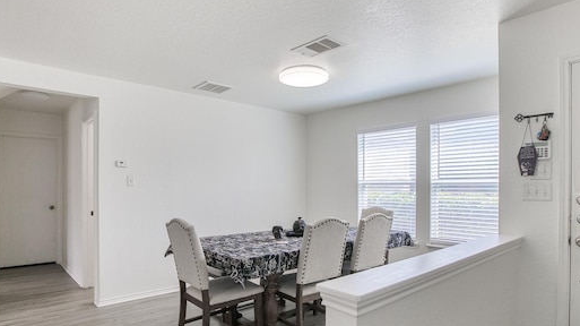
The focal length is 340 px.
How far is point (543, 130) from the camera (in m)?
2.135
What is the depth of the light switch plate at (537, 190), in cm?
218.6
